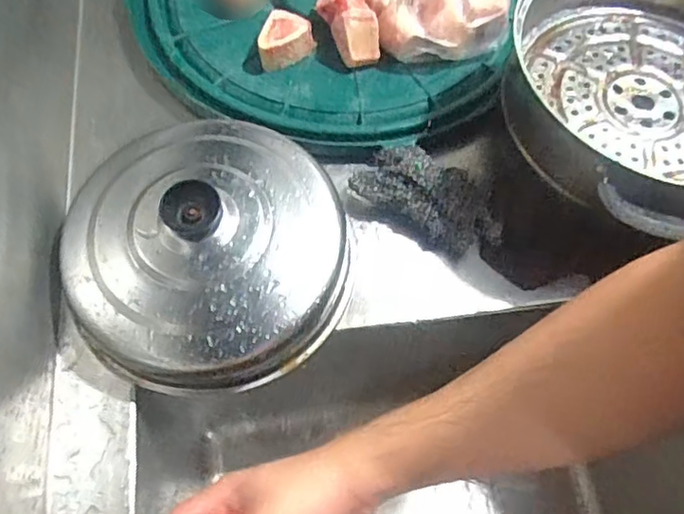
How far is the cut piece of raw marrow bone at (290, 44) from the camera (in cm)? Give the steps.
Edge pixels: (277, 9), (277, 70)
Physical span ≈ 6.0 cm
Span in the image = 70 - 9 = 61 px
Focal length ≈ 610 px
Distance = focal length · physical span / span in the image = 610 · 6.0 / 61 = 60.0 cm
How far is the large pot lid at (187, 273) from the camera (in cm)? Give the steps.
Edge pixels: (59, 257), (351, 257)
Physical span ≈ 22.9 cm
Span in the image = 351 - 59 = 292 px
Distance = focal length · physical span / span in the image = 610 · 22.9 / 292 = 47.8 cm
